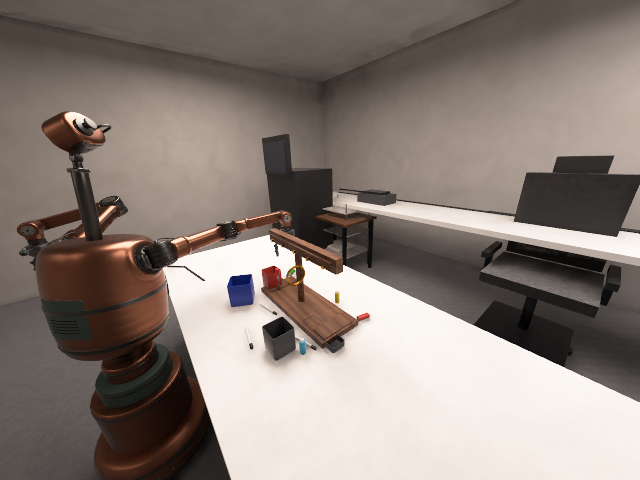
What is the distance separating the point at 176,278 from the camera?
5.159 feet

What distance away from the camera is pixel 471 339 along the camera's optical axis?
3.188ft

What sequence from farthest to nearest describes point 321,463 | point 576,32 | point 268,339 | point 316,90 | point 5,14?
point 316,90, point 5,14, point 576,32, point 268,339, point 321,463

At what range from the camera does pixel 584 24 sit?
201.6 cm

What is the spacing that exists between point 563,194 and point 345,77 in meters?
3.757

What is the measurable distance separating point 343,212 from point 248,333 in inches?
82.02

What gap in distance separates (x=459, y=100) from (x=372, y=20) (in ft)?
4.564

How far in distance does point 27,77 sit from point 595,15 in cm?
546.0

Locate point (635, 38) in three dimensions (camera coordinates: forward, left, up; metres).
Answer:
(1.844, -2.544, 1.625)

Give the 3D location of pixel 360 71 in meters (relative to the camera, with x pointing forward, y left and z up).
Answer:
(3.843, -0.681, 2.832)

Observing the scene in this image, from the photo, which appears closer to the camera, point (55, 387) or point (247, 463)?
point (247, 463)

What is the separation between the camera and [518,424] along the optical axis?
26.19 inches

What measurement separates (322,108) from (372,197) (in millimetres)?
2873

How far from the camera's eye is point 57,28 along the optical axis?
244.5cm

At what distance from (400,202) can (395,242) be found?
1273 millimetres

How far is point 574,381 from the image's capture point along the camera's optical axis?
782mm

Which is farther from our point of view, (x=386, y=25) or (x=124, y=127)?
(x=124, y=127)

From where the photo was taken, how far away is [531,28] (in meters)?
2.260

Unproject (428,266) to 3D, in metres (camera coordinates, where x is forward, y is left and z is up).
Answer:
(3.215, -1.525, -0.373)

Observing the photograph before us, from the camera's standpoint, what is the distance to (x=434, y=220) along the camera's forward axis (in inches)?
85.06

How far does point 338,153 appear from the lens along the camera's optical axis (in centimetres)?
468.5

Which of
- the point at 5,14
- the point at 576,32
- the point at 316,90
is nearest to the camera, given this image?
the point at 576,32
